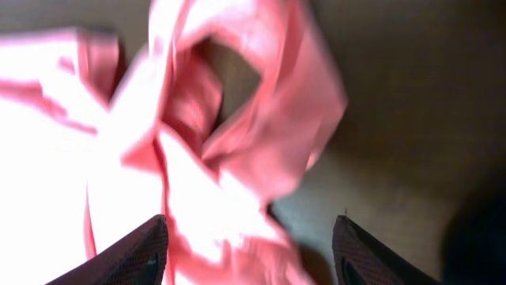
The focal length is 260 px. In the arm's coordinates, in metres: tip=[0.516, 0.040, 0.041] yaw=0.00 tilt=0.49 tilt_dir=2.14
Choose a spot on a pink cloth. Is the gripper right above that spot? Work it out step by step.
Pink cloth: at (129, 161)
Going straight down, the gripper lands at: (274, 203)
Offset right in the picture ~ -0.091 m
Offset up in the picture ~ 0.020 m
Picture right, in the arm's axes = (cos(yaw), sin(yaw)) = (cos(0.00), sin(0.00)) = (1.000, 0.000)
Picture up, in the arm's axes = (-sin(yaw), cos(yaw)) = (0.000, 1.000)
Move = offset right * picture right + offset up * picture up = -0.091 * (1.000, 0.000) + 0.020 * (0.000, 1.000) = (-0.091, 0.020) m
Goal = tip + move = (0.516, 0.040) + (-0.091, 0.020) = (0.425, 0.060) m
Distance to move = sqrt((-0.091)**2 + 0.020**2) = 0.093 m
Lined up (within 0.02 m)? 0.093 >= 0.02, so no
